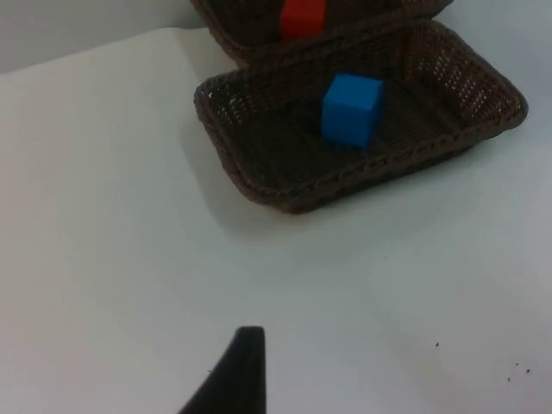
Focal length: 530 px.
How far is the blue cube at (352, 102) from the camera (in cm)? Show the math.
True size ≈ 6.8 cm
Edge pixels: (345, 143), (358, 76)
Size in pixels = √((358 − 345)² + (143 − 76)²) = 68 px
Depth = focal length × true size ÷ size in pixels = 530 × 6.8 ÷ 68 = 53.0 cm
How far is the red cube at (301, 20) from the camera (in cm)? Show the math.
True size ≈ 5.0 cm
Edge pixels: (280, 20), (323, 20)
Size in pixels = 323 − 280 = 43 px
Depth = focal length × true size ÷ size in pixels = 530 × 5.0 ÷ 43 = 61.6 cm
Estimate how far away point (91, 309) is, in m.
0.457
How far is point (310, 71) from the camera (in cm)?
58.0
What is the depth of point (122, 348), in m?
0.432
